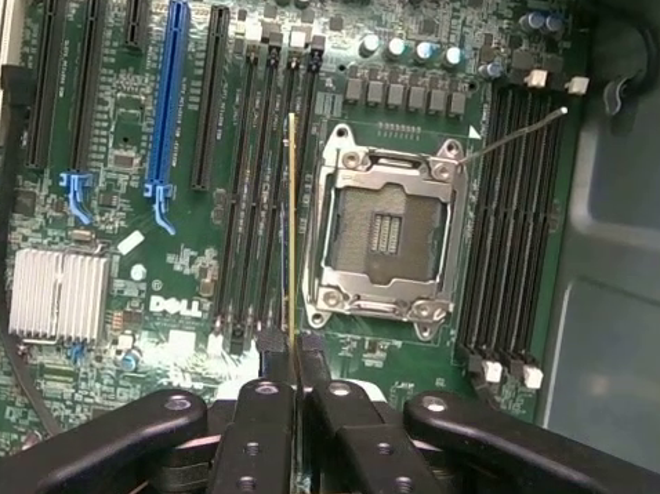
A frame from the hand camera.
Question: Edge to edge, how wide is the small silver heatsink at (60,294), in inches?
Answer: 1.8 in

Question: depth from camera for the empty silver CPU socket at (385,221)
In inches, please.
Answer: 10.7 in

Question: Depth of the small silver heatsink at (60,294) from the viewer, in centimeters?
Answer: 26.8 cm

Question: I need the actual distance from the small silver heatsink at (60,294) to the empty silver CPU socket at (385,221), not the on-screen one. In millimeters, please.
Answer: 166 mm

